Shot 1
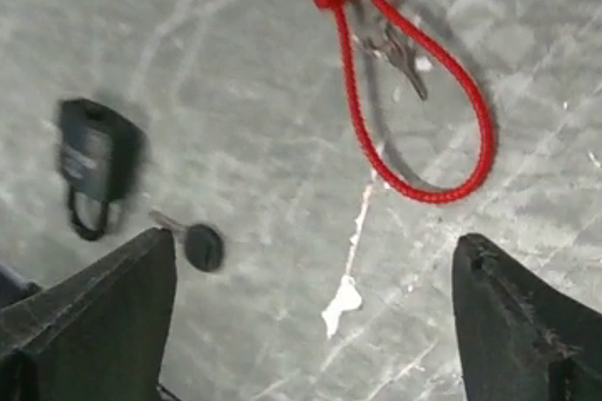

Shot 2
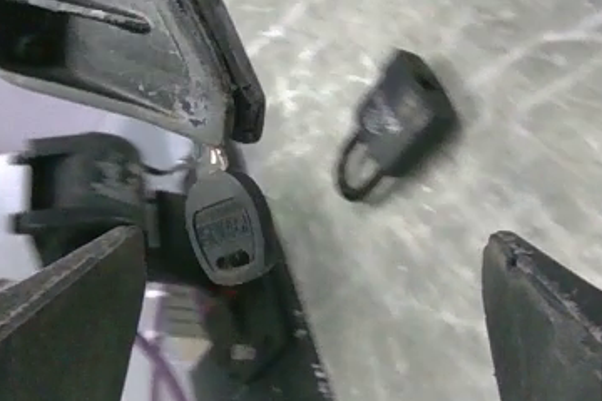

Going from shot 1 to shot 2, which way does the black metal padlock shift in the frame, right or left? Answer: Right.
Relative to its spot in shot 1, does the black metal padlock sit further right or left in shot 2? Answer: Right.
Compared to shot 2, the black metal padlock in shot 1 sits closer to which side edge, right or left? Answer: Left.
